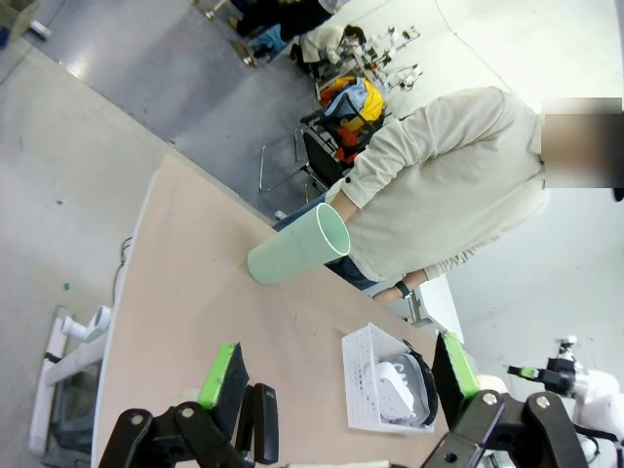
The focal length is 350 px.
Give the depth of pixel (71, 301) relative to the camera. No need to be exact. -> Approximately 106 cm
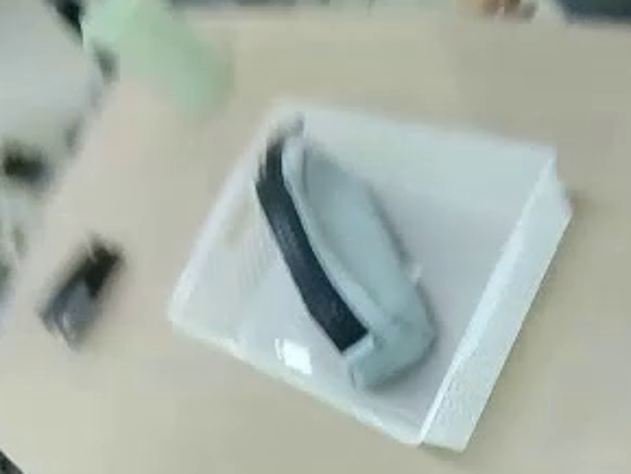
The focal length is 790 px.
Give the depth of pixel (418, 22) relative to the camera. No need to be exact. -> Approximately 75 cm
